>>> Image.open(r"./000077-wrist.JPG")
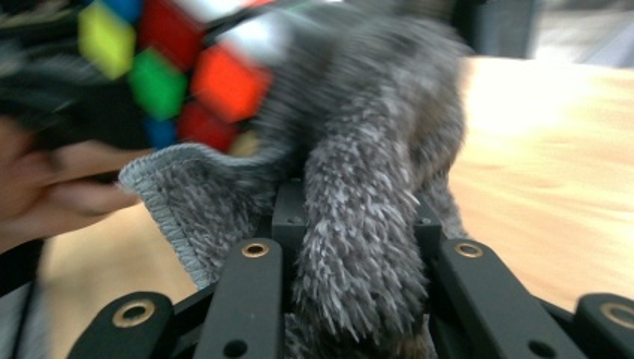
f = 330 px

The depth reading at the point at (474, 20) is 124.9 centimetres.
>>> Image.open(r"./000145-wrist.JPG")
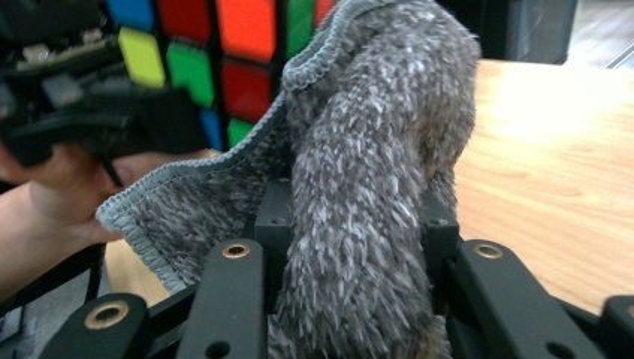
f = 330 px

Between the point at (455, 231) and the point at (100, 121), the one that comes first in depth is the point at (455, 231).
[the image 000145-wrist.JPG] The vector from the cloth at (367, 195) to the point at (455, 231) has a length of 2.2 centimetres.
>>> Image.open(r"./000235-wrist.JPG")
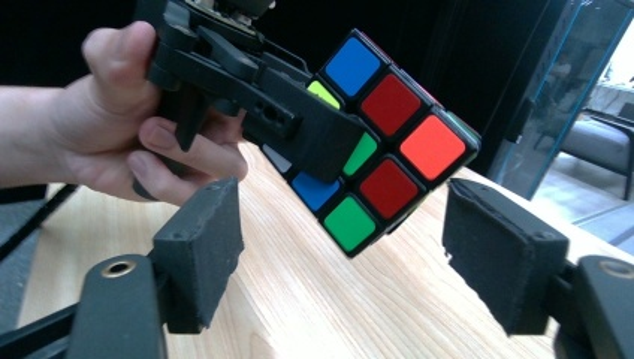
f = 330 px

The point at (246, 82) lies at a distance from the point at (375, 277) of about 22.6 centimetres.
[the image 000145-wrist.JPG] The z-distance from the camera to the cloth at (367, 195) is 7.0 centimetres.
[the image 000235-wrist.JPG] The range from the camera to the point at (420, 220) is 38.9 centimetres.
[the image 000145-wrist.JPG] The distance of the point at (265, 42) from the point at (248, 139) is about 3.0 centimetres.
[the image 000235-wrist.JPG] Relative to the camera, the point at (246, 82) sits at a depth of 11.2 centimetres.
